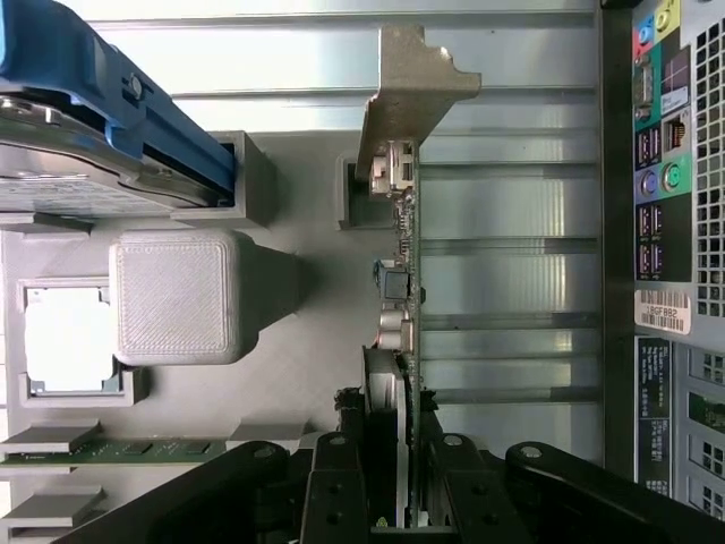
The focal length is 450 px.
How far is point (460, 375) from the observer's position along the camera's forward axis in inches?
9.39

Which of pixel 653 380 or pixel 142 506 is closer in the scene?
pixel 142 506

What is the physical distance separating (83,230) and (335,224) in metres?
0.129

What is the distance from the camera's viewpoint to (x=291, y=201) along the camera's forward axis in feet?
0.763

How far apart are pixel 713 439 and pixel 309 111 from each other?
0.248 meters

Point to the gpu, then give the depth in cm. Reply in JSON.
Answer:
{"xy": [403, 283], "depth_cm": 15.6}

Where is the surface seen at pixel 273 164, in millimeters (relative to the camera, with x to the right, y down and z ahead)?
(-46, -59, 233)

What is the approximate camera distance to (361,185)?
0.711 ft

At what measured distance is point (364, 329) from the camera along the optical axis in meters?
0.234

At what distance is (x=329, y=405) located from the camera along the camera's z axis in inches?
9.20

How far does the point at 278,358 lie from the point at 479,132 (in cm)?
16.0

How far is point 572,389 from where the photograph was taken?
0.776 ft

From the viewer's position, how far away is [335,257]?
23.3 cm

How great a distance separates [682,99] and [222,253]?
20.0cm

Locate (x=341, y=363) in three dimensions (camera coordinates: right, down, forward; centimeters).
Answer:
(-1.0, 4.5, 23.4)

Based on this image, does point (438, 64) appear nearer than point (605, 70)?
Yes

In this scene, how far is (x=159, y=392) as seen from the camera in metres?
0.233

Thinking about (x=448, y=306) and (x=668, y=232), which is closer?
(x=668, y=232)
